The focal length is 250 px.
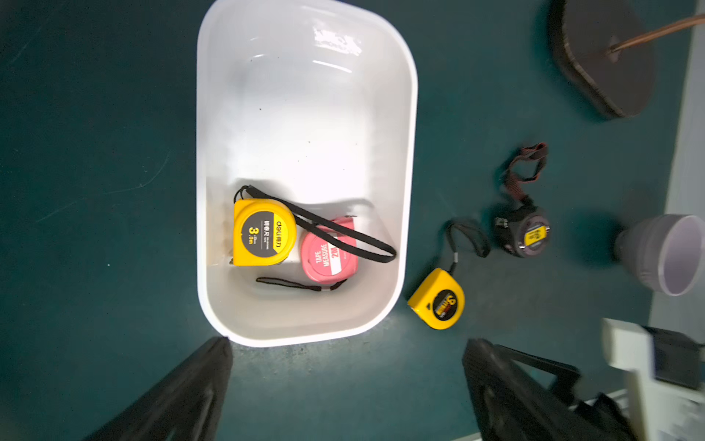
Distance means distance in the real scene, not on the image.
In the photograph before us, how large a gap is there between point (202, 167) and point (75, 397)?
22.9 centimetres

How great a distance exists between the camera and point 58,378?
0.676ft

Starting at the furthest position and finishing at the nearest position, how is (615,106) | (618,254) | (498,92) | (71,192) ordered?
1. (618,254)
2. (615,106)
3. (498,92)
4. (71,192)

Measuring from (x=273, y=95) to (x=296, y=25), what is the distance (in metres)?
0.058

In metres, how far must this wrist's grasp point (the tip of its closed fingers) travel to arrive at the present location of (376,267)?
0.152

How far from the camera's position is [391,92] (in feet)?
0.754

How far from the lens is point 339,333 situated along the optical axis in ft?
0.675

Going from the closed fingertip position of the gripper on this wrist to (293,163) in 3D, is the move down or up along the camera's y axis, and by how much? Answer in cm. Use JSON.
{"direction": "up", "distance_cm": 9.6}

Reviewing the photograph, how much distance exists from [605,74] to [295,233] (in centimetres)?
45.8

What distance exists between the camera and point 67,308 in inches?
7.97

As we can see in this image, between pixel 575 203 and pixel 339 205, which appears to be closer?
pixel 339 205

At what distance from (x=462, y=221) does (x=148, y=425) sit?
320 millimetres

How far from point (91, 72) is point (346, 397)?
375 millimetres

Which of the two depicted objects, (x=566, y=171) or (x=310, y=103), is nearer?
(x=310, y=103)

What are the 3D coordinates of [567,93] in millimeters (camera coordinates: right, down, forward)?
(306, -157, 344)

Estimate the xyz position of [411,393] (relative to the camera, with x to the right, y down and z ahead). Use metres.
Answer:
(0.082, 0.217, 0.318)

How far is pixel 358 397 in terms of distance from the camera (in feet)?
0.966

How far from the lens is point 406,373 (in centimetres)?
31.2

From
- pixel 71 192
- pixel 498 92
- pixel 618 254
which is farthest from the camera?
pixel 618 254

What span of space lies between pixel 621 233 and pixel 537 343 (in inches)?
8.69

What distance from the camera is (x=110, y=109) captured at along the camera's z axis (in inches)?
7.77

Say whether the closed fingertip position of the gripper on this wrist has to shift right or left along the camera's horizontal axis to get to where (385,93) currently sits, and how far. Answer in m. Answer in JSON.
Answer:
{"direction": "right", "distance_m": 0.035}

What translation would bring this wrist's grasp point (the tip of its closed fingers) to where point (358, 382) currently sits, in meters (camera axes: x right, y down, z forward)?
(0.012, 0.136, 0.197)

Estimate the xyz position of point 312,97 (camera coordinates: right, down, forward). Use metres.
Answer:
(-0.035, -0.106, 0.241)

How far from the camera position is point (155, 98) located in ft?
0.674

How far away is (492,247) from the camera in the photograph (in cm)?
33.2

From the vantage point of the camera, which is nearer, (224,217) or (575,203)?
(224,217)
